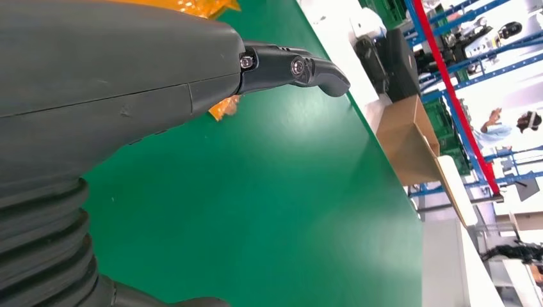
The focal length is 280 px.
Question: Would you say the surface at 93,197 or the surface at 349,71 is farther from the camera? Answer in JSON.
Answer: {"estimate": "surface at 349,71"}

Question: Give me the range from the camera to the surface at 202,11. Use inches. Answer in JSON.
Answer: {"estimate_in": 16.0}

